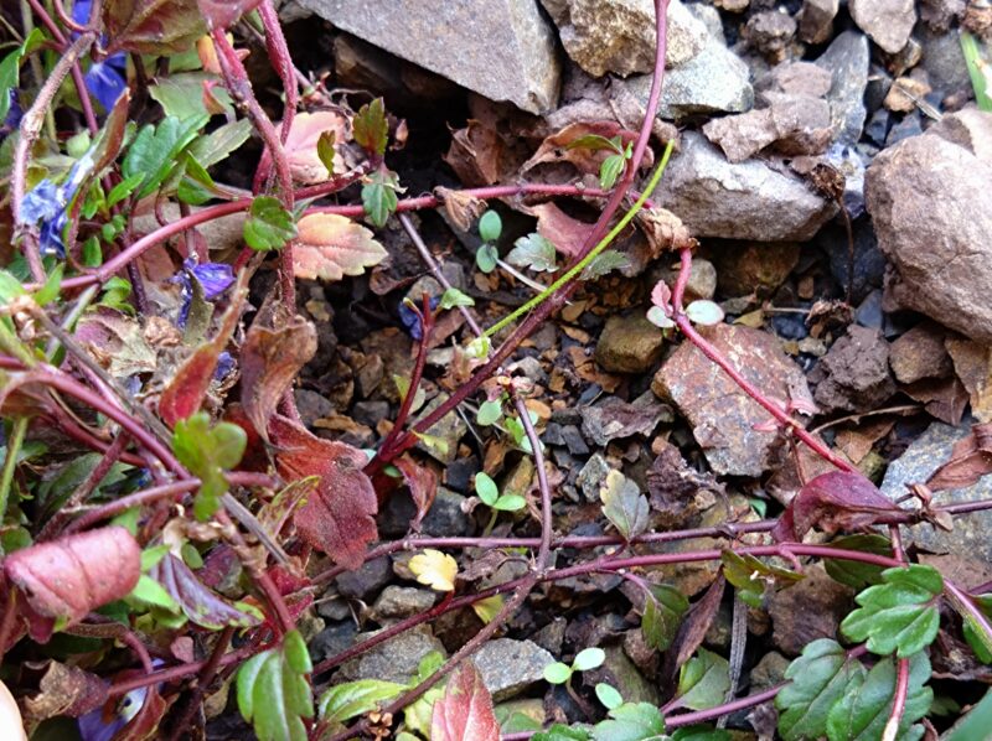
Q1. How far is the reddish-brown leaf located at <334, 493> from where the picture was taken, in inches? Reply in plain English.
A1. Somewhere near 11.8 inches.

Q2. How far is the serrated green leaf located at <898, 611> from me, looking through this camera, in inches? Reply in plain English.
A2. Somewhere near 11.6 inches.

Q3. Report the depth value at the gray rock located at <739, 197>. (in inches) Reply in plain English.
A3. Maybe 13.9 inches.

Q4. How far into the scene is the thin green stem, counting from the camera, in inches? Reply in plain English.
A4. The camera is 13.3 inches from the thin green stem.

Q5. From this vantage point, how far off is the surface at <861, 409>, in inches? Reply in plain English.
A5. 13.8 inches or so.

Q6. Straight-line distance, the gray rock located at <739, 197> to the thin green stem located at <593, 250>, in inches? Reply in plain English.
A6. approx 1.6 inches

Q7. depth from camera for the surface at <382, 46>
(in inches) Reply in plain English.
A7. It's about 14.5 inches away.

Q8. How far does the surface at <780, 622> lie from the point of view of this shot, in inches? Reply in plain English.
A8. Roughly 13.0 inches from the viewpoint.

